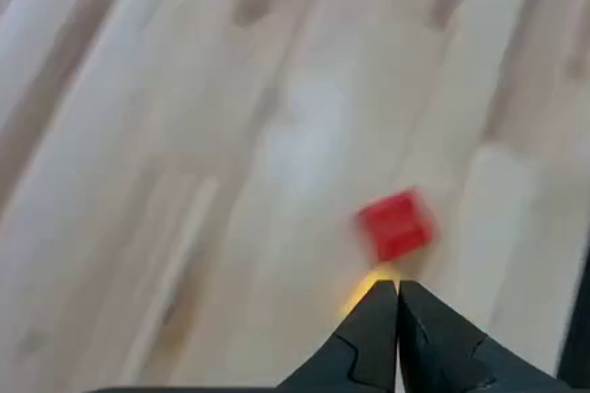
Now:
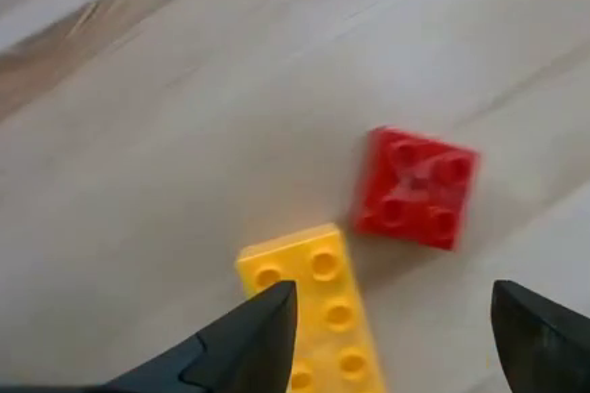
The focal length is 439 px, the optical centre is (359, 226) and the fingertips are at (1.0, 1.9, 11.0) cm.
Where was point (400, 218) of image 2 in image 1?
[397, 245]
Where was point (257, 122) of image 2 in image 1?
[299, 251]
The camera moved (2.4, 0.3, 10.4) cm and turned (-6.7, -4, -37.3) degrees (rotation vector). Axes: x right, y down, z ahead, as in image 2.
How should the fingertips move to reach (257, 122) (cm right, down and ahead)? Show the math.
Match in image 1: (299, 251)
Lens distortion: small
With the camera's turn undone = (299, 251) rotated by (6.7, 4, 37.3) degrees = (341, 171)
Shift in x = 341 - 257 = 84 px
Pixels from centre = 341 - 359 = -18 px
Depth = (focal length × move right - pixels from centre × move ahead) / shift = (439 × 2.4 - (-18) × 10.4) / 84 = (1053.6 - (-187.2)) / 84 = 1240.8 / 84 = 14.8 cm
Right of the camera = (x - centre x) × depth / focal length = (257 - 359) × 14.8 / 439 = -3.4 cm
Down from the camera = (y - centre y) × depth / focal length = (122 - 226) × 14.8 / 439 = -3.5 cm
From the fingertips = (right, down, depth) - fingertips = (-3.4, -3.5, 14.8) - (1.0, 1.9, 11.0) = (-4.4, -5.4, 3.8) cm
Would the fingertips close on that exact spot? no
